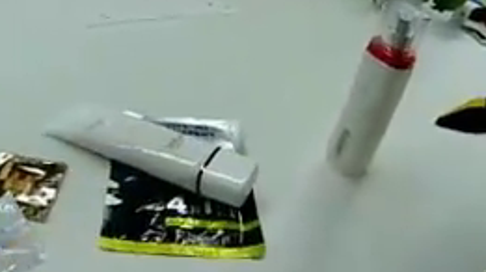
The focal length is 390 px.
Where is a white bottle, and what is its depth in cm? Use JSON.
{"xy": [388, 64], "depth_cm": 31.3}
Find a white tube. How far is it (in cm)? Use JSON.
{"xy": [192, 163], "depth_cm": 29.5}
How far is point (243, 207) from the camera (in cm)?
30.4
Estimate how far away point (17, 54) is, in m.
0.43
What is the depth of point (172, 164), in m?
0.30
